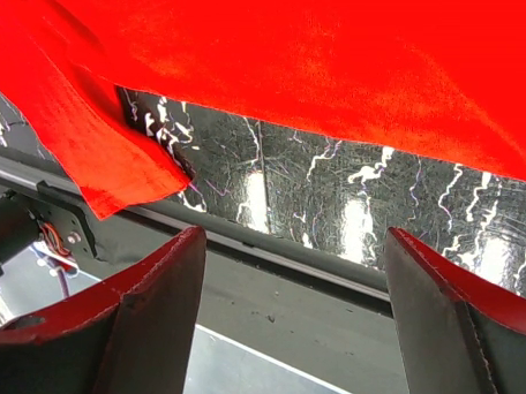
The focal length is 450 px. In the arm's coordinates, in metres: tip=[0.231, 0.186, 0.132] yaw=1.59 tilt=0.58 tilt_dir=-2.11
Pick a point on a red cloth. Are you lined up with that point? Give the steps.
Red cloth: pixel (480, 33)
Where the gripper would land: (404, 105)
Offset right in the picture ≈ 0.030 m
Offset up in the picture ≈ 0.041 m
Picture right, in the arm's axes = (cos(yaw), sin(yaw)) = (cos(1.59), sin(1.59)) = (-0.019, 1.000)
Picture up, in the arm's axes = (-sin(yaw), cos(yaw)) = (-1.000, -0.019)
Move = offset right × picture right + offset up × picture up = 0.030 × (-0.019, 1.000) + 0.041 × (-1.000, -0.019) = (-0.042, 0.029) m
Target = tip + move = (0.231, 0.186) + (-0.042, 0.029) = (0.189, 0.215) m
Distance to move = √((-0.042)² + 0.029²) = 0.051 m
Lined up (within 0.02 m)? 0.051 ≥ 0.02, so no
